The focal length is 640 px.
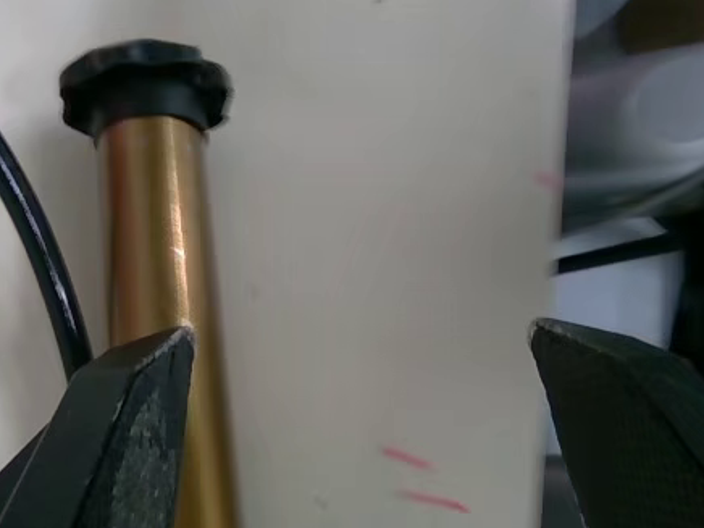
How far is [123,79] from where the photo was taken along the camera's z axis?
5.95 inches

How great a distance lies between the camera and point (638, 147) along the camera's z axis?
37.0 cm

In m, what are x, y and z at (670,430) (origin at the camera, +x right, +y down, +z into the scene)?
(0.034, 0.018, 0.069)

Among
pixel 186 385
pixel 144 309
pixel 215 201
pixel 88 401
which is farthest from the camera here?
pixel 215 201

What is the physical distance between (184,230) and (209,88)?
1.50 inches

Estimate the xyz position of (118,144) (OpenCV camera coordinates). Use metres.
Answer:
(-0.056, -0.029, 0.149)

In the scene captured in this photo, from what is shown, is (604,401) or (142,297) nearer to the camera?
(604,401)

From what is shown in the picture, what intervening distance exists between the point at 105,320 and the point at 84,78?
2.39 inches

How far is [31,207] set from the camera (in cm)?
13.5

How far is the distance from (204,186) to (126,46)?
0.038 meters

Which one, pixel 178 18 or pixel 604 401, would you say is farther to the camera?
pixel 178 18

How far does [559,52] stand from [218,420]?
0.184 meters

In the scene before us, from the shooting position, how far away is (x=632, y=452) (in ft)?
0.251

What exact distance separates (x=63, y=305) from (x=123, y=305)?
1.3cm

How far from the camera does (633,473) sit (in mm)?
76

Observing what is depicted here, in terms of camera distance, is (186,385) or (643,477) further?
(186,385)

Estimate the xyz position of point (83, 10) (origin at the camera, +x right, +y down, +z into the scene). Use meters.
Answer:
(-0.080, -0.076, 0.183)

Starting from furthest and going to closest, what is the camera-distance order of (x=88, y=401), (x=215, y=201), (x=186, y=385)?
(x=215, y=201), (x=186, y=385), (x=88, y=401)

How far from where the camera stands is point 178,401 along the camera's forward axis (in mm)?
91

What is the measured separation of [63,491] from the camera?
0.058 metres

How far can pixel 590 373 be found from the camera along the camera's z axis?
8.7 centimetres

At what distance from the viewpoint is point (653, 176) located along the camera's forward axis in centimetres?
37.7
